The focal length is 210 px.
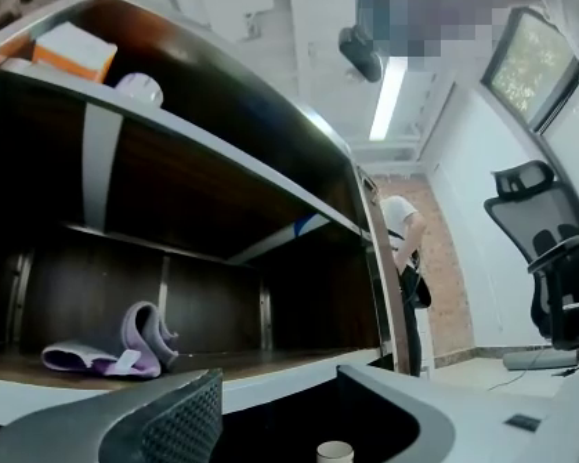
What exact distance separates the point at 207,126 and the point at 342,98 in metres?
2.398

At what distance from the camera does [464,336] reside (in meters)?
1.814

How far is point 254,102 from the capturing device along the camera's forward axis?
1.503 feet

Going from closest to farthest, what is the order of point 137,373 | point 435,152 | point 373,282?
point 137,373, point 373,282, point 435,152

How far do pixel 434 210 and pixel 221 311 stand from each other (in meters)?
3.025

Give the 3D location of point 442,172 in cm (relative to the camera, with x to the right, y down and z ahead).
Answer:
(204.7, -86.3, 246.4)

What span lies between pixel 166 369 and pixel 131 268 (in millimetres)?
395

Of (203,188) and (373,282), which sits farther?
(373,282)

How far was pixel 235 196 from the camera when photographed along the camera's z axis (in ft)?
1.258

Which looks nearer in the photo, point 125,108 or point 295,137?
point 125,108

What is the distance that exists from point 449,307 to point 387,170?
6.654 ft

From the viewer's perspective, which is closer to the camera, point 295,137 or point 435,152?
point 295,137

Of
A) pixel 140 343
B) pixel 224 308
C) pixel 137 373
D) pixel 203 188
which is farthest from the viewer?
pixel 224 308

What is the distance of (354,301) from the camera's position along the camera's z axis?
51.7 centimetres

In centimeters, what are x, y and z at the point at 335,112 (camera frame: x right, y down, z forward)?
(56.6, -150.9, 249.4)

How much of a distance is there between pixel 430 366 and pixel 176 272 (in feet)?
7.338

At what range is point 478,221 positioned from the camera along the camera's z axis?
1890mm

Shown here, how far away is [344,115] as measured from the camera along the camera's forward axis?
2527 mm

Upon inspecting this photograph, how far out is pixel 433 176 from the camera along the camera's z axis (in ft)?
8.843

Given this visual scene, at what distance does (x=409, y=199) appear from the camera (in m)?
2.694

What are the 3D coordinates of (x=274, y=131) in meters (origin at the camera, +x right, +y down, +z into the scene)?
(-0.039, -0.265, 0.539)

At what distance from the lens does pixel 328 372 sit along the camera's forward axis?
0.266m

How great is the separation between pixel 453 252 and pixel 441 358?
4.380 ft
